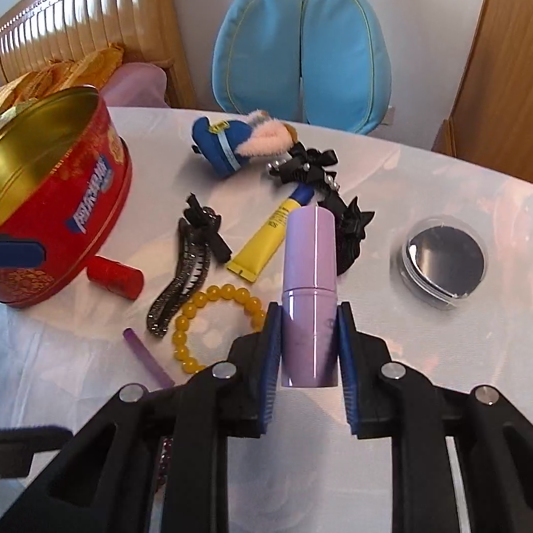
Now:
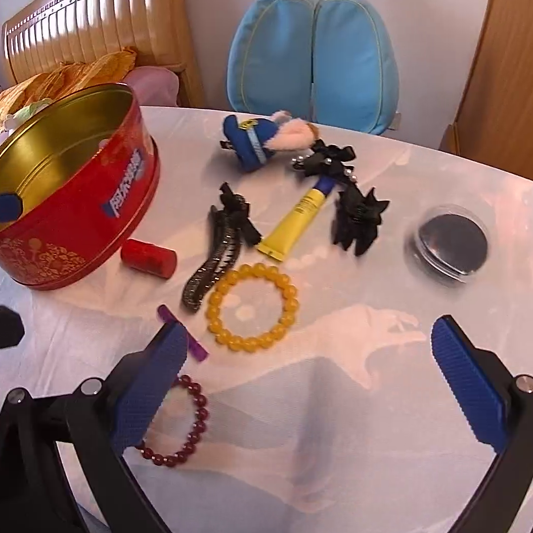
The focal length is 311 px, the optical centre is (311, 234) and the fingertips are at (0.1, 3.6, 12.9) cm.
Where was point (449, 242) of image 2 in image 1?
[441, 260]
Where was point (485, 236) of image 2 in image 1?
[481, 251]
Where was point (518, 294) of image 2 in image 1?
[516, 316]
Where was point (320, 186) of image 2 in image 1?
[297, 196]
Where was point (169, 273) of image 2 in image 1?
[135, 294]
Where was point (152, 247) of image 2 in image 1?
[118, 266]
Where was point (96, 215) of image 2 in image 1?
[61, 230]
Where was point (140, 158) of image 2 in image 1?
[107, 167]
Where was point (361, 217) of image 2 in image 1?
[341, 232]
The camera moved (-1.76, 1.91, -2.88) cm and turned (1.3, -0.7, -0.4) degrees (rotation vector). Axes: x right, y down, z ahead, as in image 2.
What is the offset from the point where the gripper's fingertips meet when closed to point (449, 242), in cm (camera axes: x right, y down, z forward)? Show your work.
Match in image 1: (441, 260)
Lens distortion: small
Corrected for the turn = (441, 260) rotated by (-1.3, 0.7, 0.4) degrees = (446, 268)
Disparity in y = 268 - 242 = 26 px
Pixels from centre = 268 - 234 = 34 px
Depth = (focal length × move down - pixels from centre × move ahead) / disparity = (311 × 1.91 - 34 × (-2.88)) / 26 = (594.01 - (-97.92)) / 26 = 691.93 / 26 = 26.6 cm
Right of the camera ≈ 12.8 cm
Down from the camera ≈ 0.8 cm
Offset = (right, down, depth) - fingertips = (12.8, 0.8, 26.6) - (0.1, 3.6, 12.9) = (12.7, -2.8, 13.7) cm
Between the fingers? no
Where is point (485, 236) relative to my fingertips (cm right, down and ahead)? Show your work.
Match in image 1: (481, 251)
Lens distortion: too large to triangulate
Estimated depth ≈ 25.7 cm
Right of the camera ≈ 16.2 cm
Down from the camera ≈ 0.3 cm
Offset = (right, down, depth) - fingertips = (16.2, 0.3, 25.7) - (0.1, 3.6, 12.9) = (16.1, -3.3, 12.8) cm
Between the fingers? no
